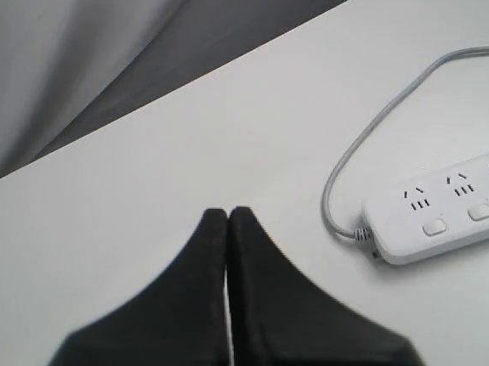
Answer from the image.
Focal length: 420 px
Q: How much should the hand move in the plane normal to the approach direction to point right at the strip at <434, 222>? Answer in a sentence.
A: It's 198mm to the right and 140mm down in the gripper's frame.
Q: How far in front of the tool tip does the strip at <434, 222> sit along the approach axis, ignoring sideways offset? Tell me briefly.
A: 251mm in the pointing direction.
